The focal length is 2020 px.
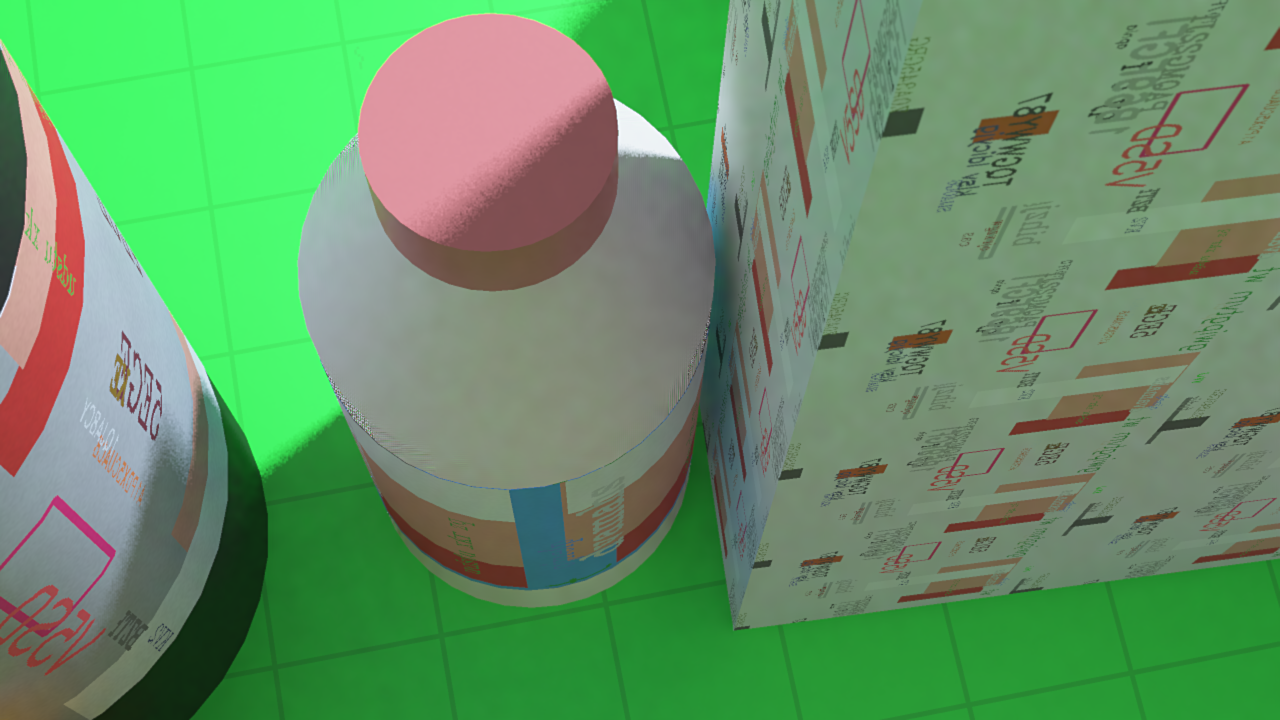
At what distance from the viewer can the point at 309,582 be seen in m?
0.36

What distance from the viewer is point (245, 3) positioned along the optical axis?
0.39m

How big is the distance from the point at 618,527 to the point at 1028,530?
2.48 inches

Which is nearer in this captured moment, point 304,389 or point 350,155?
point 350,155

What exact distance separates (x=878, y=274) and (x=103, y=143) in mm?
232

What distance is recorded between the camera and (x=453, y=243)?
8.99 inches

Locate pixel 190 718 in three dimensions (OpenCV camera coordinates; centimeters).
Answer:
(-7.7, 6.2, 34.8)

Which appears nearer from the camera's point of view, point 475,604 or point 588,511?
point 588,511

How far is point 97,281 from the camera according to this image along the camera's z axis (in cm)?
24.0

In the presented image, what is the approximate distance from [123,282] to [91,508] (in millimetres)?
29

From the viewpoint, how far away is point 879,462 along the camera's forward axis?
0.835ft

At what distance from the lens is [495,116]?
23.3 centimetres

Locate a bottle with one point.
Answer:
(512,310)

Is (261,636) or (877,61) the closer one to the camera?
(877,61)

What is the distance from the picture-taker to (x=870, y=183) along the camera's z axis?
0.545ft

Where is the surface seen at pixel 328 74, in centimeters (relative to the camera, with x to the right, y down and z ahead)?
(-5.9, -5.5, 38.7)

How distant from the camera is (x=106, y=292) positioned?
24.4cm
